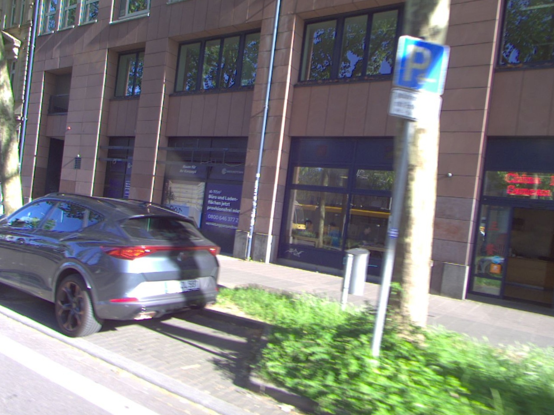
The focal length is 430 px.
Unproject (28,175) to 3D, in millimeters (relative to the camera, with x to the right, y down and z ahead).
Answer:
(-12225, -1501, 21468)

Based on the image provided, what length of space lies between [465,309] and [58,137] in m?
19.8

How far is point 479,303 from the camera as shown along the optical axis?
384 inches

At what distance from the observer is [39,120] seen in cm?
2138

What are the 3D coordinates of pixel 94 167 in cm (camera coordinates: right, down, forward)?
(-776, -163, 1853)

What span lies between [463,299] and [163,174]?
11487 mm

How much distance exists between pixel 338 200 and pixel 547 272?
7.69 meters

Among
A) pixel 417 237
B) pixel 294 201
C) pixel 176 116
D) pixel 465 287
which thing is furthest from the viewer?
pixel 176 116

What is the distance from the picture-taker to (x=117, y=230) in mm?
4777

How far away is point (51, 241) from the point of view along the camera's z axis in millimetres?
5031

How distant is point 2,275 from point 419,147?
17.7 feet

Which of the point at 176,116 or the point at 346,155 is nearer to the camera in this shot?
the point at 346,155

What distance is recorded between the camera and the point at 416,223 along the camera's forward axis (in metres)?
4.19

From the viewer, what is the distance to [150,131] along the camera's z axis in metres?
16.6

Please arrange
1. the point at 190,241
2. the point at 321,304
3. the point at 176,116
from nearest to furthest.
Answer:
the point at 190,241, the point at 321,304, the point at 176,116

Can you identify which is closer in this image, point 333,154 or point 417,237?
point 417,237

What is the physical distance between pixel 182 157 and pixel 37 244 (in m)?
11.5

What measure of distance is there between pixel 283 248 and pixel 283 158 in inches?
106

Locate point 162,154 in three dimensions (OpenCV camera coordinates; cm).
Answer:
(-437, -196, 1672)

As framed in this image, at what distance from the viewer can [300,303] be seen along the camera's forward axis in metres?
6.72

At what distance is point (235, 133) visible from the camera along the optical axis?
1477 centimetres

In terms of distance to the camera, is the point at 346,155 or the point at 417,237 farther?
the point at 346,155

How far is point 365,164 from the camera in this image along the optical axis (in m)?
12.3
